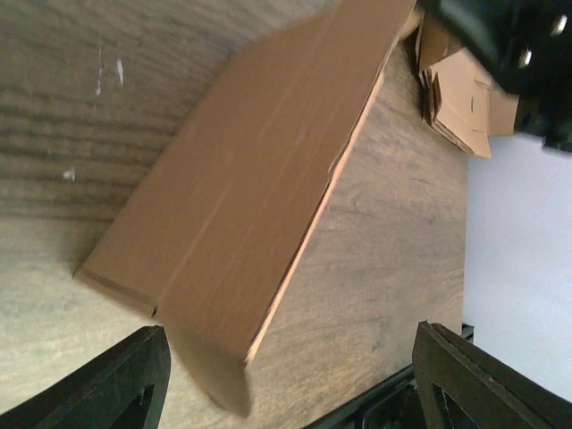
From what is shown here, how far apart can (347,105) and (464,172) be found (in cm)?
57.2

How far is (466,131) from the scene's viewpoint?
1.856ft

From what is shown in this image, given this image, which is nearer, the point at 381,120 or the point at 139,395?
the point at 139,395

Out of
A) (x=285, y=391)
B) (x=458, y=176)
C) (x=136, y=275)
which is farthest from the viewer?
(x=458, y=176)

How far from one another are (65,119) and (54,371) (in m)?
0.125

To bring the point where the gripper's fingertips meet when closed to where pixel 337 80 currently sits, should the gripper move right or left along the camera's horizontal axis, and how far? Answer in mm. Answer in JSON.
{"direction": "right", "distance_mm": 19}

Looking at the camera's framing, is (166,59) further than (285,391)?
No

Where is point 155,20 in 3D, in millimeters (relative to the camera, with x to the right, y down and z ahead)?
(-79, -117, 206)

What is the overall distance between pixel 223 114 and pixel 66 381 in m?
0.154

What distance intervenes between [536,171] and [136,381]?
72.1cm

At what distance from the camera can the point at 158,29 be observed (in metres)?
0.207

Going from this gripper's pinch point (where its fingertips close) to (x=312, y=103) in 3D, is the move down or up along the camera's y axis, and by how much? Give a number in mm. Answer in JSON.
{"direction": "up", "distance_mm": 82}

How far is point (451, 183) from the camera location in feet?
1.877

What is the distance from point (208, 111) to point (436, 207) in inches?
16.51

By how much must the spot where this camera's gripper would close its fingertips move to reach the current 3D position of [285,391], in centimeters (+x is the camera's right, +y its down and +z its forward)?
(-0.4, 11.1, 19.8)

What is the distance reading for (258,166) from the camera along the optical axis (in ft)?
0.457

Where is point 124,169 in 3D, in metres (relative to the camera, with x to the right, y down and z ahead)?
(-0.092, -0.027, 0.195)

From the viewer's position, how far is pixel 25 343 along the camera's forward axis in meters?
0.163

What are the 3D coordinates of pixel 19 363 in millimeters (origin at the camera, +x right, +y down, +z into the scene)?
(-126, 68, 161)

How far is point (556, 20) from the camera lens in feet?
0.470

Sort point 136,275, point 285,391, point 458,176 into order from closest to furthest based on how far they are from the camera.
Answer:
point 136,275 < point 285,391 < point 458,176

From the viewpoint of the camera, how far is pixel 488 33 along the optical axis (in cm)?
16.6

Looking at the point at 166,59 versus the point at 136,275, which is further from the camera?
the point at 166,59

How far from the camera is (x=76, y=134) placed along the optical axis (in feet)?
0.580

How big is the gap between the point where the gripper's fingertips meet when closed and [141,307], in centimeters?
6.6

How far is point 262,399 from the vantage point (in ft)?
0.898

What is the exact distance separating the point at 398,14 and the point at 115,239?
16.7 centimetres
